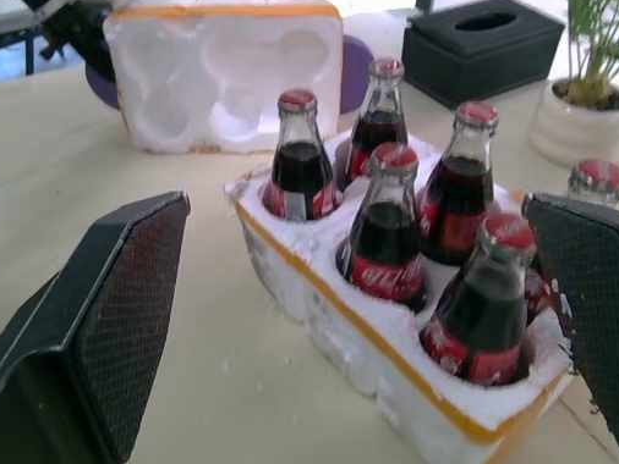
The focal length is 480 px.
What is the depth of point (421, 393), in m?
0.257
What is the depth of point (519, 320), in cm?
24.1
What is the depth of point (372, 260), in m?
0.289
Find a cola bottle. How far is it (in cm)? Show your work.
Pixel: (300, 193)
Edge pixels: (300, 89), (300, 221)
Size in the image = 221 - 89 = 132 px
Physical size ≈ 9.4 cm
Distance = focal length * physical size / size in the image = 480 * 9.4 / 132 = 34.2 cm
